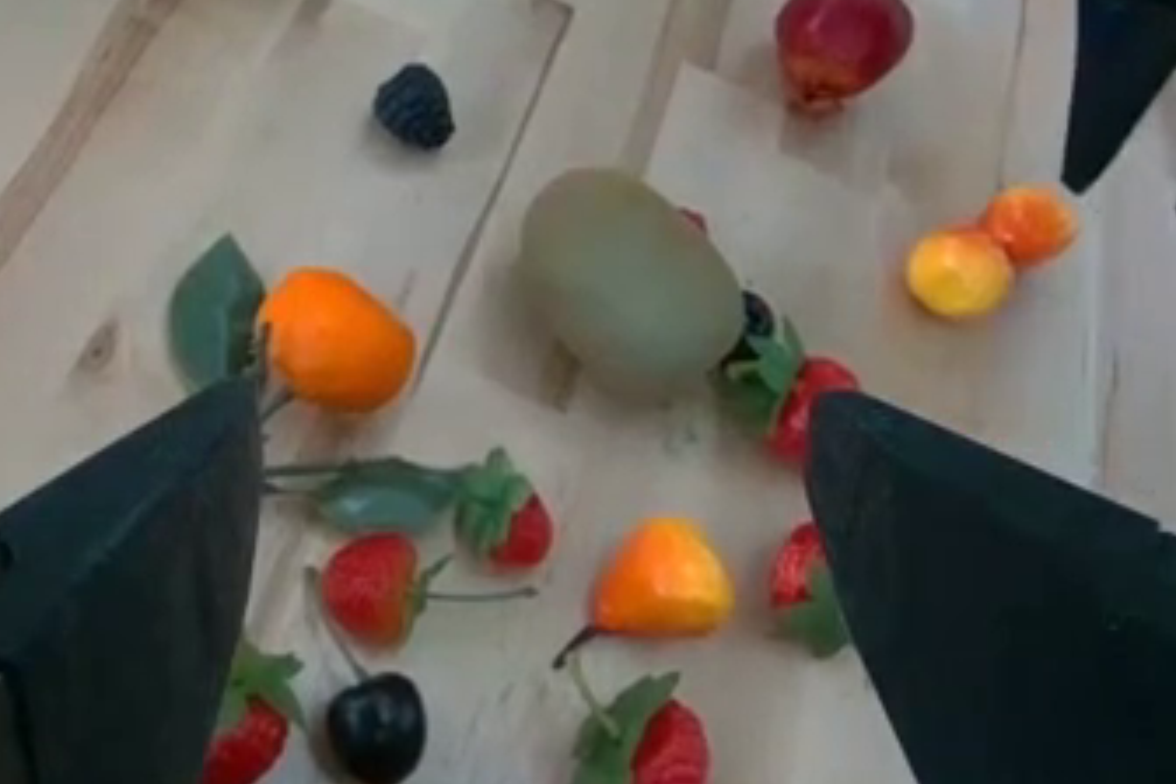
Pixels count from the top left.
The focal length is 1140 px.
- Which side of the photo, top or bottom, should a crop start from so that the red apple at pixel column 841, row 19 disappears before the orange at pixel column 337, row 330?
Options: bottom | top
- top
- After a horizontal flip of the picture, would the leaf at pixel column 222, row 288 sit further to the right or left than the red apple?
Options: left | right
- right
- To have a horizontal scan of the image reach the leaf only after the red apple, should it begin at the right or left edge?
Options: right | left
- right
- Suppose the camera were aimed squarely at the orange at pixel column 337, row 330. Which way, left or right, should it pan to center the kiwi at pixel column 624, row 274?
Options: left | right
- right
- Which side edge of the frame is the orange at pixel column 337, row 330 farthest from: right or left?
Options: right | left
- right
